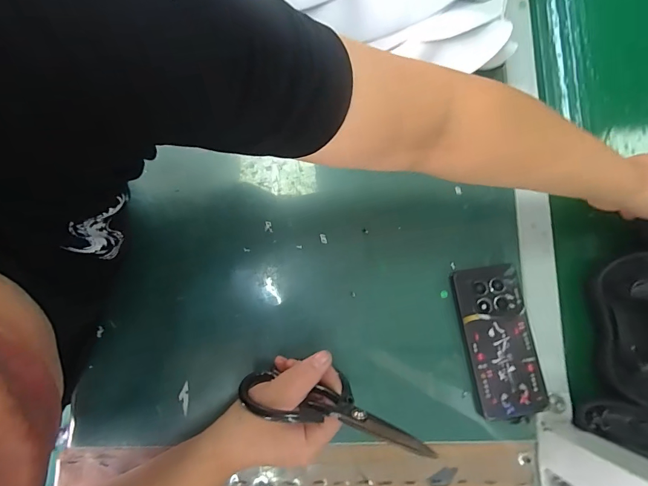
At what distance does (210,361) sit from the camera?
400 millimetres

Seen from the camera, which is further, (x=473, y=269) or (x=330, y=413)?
(x=473, y=269)

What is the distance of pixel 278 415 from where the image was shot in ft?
0.997

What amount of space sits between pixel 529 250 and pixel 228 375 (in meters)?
0.382

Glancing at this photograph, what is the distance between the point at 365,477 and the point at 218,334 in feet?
0.716

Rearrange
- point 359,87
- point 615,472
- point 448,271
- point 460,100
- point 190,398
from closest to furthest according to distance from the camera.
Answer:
point 359,87 < point 460,100 < point 615,472 < point 190,398 < point 448,271

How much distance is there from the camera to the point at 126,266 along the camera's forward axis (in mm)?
405

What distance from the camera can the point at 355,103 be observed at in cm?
22.4

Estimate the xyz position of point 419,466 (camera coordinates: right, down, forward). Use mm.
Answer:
(102, 240, 395)

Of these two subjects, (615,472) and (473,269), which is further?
(473,269)

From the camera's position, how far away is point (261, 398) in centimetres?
31.9

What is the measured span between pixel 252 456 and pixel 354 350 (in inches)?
5.89

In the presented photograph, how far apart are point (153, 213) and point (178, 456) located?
0.250 meters

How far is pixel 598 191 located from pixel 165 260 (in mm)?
452

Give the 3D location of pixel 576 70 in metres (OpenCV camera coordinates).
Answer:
(0.342, -0.233, 0.497)

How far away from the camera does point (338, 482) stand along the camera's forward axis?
1.275ft

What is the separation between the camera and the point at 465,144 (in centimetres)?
28.8

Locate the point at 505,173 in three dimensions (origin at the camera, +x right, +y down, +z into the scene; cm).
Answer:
(16.3, -6.3, 33.1)

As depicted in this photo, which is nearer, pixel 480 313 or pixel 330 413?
pixel 330 413

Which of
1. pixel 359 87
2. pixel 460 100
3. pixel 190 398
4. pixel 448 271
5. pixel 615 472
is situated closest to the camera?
pixel 359 87

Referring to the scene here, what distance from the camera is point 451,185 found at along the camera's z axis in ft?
1.481

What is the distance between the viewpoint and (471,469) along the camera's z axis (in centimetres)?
39.6

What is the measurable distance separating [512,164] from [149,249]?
0.380 metres
